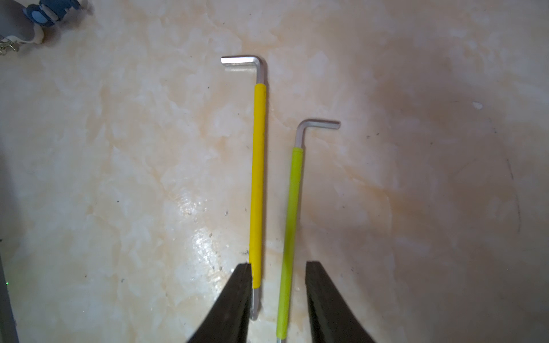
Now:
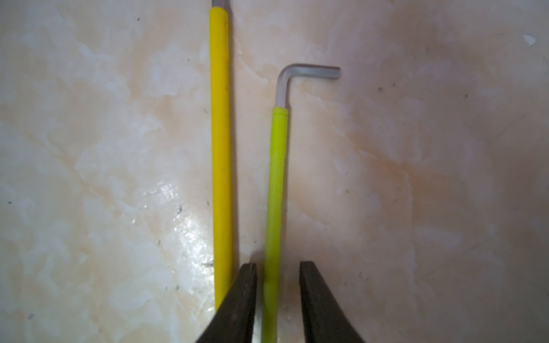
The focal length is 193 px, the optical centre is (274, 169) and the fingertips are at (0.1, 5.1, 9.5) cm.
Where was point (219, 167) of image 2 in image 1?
[256, 185]
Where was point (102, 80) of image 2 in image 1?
[182, 125]
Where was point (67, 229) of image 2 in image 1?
[151, 221]
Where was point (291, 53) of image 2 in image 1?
[306, 111]
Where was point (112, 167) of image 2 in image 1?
[184, 182]
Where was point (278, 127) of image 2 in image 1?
[296, 160]
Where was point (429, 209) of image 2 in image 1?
[404, 224]
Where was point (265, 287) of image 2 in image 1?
[283, 271]
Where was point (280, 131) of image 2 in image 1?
[297, 163]
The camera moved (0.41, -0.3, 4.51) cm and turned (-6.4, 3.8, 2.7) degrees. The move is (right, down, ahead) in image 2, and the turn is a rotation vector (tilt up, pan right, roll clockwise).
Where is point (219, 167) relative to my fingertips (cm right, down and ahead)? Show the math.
Same point in image 1: (256, 185)
Lens distortion: small
With the camera's turn undone = (256, 185) rotated by (6.4, -3.8, -2.7) degrees = (243, 165)
Parallax in x = 243 − 219 = 24 px
Pixels from centre = 243 − 274 = -31 px
Depth = (focal length × move right − pixels from centre × move ahead) / parallax = (193 × 0.41 − (-31) × 4.51) / 24 = (79.13 − (-139.81)) / 24 = 218.94 / 24 = 9.1 cm
Right of the camera = (x − centre x) × depth / focal length = (219 − 274) × 9.1 / 193 = -2.6 cm
Down from the camera = (y − centre y) × depth / focal length = (167 − 169) × 9.1 / 193 = -0.1 cm
From the fingertips = (right, down, depth) − fingertips = (-2.6, -0.1, 9.1) − (0.1, 5.1, 9.5) = (-2.7, -5.2, -0.4) cm
Between the fingers? no
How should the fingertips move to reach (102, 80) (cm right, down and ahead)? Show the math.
Same point in image 1: (182, 125)
Lens distortion: small
With the camera's turn undone = (182, 125) rotated by (6.4, -3.8, -2.7) degrees = (160, 105)
Parallax in x = 160 − 102 = 58 px
Pixels from centre = 160 − 274 = -114 px
Depth = (focal length × move right − pixels from centre × move ahead) / parallax = (193 × 0.41 − (-114) × 4.51) / 58 = (79.13 − (-514.14)) / 58 = 593.27 / 58 = 10.2 cm
Right of the camera ≈ -9.2 cm
Down from the camera ≈ -4.4 cm
From the fingertips = (right, down, depth) − fingertips = (-9.2, -4.4, 10.2) − (0.1, 5.1, 9.5) = (-9.3, -9.5, 0.7) cm
Between the fingers? no
